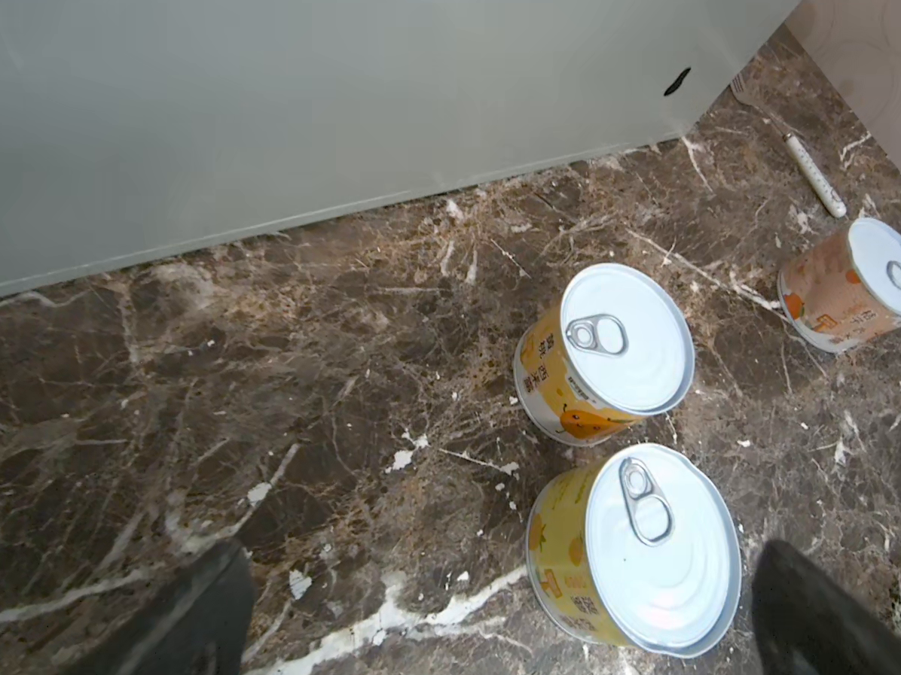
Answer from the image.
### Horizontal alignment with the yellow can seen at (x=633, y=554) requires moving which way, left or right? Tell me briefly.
Right, I think.

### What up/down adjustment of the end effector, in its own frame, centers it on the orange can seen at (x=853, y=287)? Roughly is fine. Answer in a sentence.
You'd move 3 inches down.

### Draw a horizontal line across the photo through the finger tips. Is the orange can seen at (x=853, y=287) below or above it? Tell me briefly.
The orange can seen at (x=853, y=287) appears above the finger tips in the photo.

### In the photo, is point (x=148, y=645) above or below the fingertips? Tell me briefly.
Point (x=148, y=645) appears below the fingertips in the photo.

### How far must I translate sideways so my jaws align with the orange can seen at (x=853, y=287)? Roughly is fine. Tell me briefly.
Looks like 10 inches to the right.

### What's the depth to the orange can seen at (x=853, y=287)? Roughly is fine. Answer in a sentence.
I'd estimate 13 inches.

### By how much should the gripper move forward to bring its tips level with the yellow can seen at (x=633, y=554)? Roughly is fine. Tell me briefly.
Estimated 3 inches.

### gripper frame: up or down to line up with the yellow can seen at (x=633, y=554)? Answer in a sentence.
It's down.

